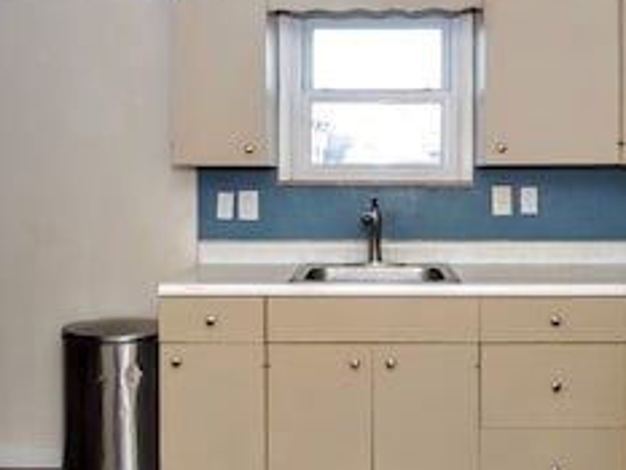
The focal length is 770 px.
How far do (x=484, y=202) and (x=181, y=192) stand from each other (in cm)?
133

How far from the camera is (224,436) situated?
2.83 m

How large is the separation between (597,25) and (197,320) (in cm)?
189

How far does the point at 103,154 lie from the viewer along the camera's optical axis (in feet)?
11.4

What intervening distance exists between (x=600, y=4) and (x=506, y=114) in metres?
0.56

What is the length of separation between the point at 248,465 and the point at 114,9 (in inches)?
79.3

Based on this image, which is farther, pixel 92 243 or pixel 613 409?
pixel 92 243

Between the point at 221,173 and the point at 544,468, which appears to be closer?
the point at 544,468

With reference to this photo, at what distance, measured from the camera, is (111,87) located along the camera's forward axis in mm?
3442

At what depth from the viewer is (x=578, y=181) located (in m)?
3.19

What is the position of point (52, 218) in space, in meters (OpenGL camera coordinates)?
(-1.14, 0.08, -3.52)

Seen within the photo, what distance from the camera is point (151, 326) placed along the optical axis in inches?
129

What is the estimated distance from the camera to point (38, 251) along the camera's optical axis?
3.53 m

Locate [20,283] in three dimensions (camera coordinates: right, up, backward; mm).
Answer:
(-1276, -201, -3546)

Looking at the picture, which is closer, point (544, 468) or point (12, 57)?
point (544, 468)

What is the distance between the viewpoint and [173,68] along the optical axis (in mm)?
3188

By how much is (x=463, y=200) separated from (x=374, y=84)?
625 millimetres

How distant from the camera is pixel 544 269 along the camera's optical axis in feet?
10.1

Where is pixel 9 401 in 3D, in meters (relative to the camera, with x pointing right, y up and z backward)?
(-1.32, -0.72, -3.58)

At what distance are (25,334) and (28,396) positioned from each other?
0.27m

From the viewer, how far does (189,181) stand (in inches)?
135
